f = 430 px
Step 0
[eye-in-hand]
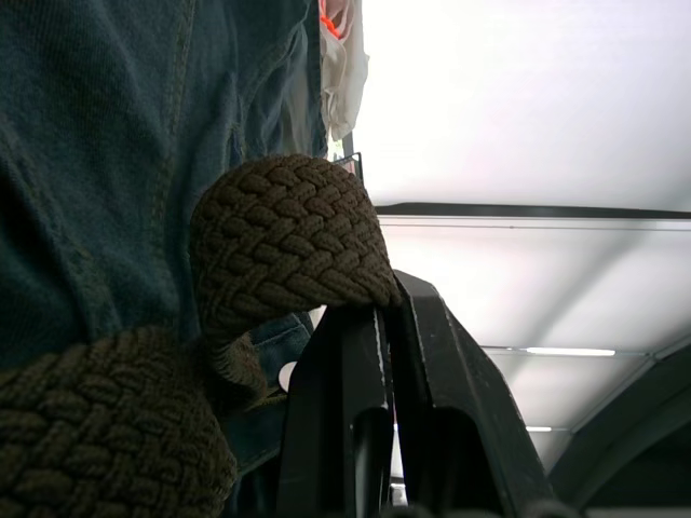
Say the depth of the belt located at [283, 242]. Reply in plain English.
The picture puts the belt located at [283, 242] at a depth of 2.9 inches.
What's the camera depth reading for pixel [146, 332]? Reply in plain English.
Pixel [146, 332] is at a depth of 3.3 inches.
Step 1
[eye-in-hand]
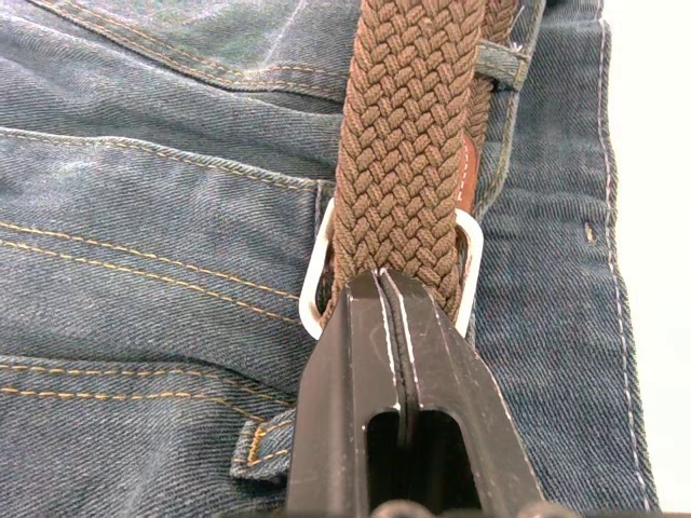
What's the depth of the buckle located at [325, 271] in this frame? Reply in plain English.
The buckle located at [325, 271] is at a depth of 4.2 inches.
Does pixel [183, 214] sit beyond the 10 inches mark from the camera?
No
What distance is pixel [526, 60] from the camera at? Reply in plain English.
The estimated depth of pixel [526, 60] from the camera is 5.5 inches.
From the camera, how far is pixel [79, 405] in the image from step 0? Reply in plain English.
Pixel [79, 405] in the image from step 0 appears at a camera distance of 2.6 inches.
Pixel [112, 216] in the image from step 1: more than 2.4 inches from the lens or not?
Yes
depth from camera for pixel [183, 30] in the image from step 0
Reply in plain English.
The camera is separated from pixel [183, 30] in the image from step 0 by 6.4 inches.
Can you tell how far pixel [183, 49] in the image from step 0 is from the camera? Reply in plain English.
The distance from the camera to pixel [183, 49] in the image from step 0 is 6.4 inches.
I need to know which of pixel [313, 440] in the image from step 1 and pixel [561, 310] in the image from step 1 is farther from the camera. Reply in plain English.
Given pixel [313, 440] in the image from step 1 and pixel [561, 310] in the image from step 1, the farther one from the lens is pixel [561, 310] in the image from step 1.
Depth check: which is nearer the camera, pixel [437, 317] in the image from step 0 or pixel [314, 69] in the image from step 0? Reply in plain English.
Between pixel [437, 317] in the image from step 0 and pixel [314, 69] in the image from step 0, the one that comes first in depth is pixel [437, 317] in the image from step 0.
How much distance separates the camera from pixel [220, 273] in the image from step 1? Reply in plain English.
Along the camera's viewing axis, pixel [220, 273] in the image from step 1 is 4.3 inches out.
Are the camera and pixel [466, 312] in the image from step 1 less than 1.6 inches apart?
No
